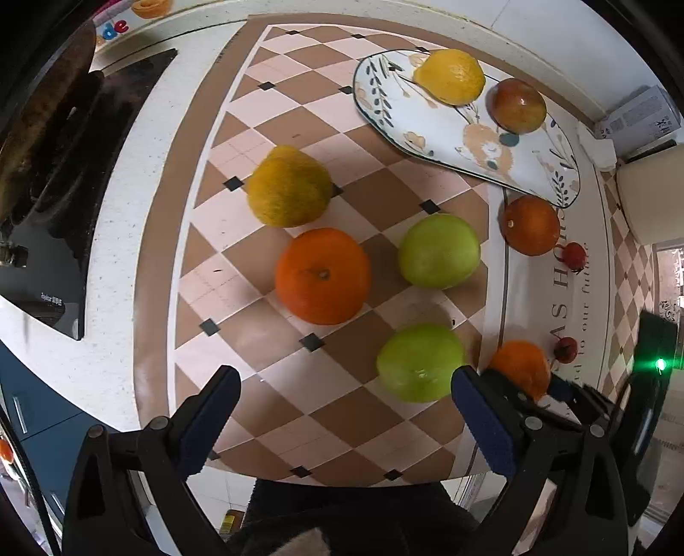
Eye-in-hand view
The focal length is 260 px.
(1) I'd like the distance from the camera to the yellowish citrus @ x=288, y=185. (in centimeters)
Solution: 14.6 cm.
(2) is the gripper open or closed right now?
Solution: the gripper is open.
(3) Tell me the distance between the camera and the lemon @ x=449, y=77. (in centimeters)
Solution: 16.2 cm.
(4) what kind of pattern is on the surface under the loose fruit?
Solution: brown and pinkish checkered diamonds
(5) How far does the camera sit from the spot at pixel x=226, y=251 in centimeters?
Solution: 19.3 cm.
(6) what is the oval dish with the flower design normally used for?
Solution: serving or holding food
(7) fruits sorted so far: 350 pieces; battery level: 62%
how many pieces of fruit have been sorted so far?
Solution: 350 pieces
